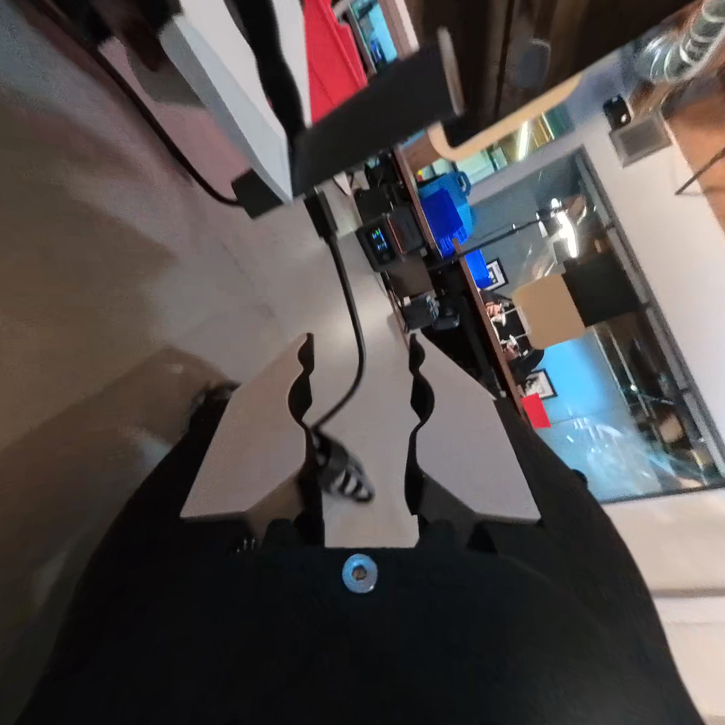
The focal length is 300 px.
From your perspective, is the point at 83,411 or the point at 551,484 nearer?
the point at 551,484

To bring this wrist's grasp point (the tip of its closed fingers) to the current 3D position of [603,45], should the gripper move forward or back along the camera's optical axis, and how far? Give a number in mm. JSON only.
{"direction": "forward", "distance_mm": 264}

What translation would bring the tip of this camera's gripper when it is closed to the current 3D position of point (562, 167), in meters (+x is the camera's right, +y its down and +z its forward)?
(2.248, -2.179, 3.272)

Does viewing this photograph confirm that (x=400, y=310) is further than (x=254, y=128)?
Yes

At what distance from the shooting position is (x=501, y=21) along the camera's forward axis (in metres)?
0.398

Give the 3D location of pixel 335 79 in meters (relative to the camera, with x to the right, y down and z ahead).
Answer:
(-0.020, -0.213, 0.229)

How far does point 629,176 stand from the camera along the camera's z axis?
310.2 cm

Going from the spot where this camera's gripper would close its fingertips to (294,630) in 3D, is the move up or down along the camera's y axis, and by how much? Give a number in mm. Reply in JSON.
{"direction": "down", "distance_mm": 52}

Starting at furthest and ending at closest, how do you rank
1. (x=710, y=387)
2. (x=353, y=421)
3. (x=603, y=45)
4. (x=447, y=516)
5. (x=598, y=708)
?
(x=710, y=387) → (x=603, y=45) → (x=353, y=421) → (x=447, y=516) → (x=598, y=708)

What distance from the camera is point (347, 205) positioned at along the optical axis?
0.488m

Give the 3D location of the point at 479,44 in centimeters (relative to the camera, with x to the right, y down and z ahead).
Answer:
(15.6, -42.2, 40.3)

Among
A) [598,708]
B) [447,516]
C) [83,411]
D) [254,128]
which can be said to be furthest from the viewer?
[254,128]

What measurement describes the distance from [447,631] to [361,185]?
73.0 centimetres

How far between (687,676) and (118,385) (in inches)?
213.29

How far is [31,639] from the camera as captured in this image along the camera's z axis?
0.244ft

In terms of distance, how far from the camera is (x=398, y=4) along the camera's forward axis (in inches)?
14.45

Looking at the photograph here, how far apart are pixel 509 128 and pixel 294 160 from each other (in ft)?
1.562

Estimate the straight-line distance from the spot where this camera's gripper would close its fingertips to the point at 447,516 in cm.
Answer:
10.0

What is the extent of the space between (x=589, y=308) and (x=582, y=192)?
293.8cm

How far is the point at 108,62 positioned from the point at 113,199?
0.084m

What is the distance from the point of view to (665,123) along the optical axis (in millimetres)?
2948

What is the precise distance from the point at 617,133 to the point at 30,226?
4647mm

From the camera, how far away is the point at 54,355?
97 mm

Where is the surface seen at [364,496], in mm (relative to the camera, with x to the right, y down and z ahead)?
(1, 94, 214)

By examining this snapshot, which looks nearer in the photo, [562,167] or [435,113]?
[435,113]

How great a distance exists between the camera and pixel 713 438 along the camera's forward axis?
293.6 cm

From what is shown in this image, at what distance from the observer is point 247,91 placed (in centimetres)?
11.1
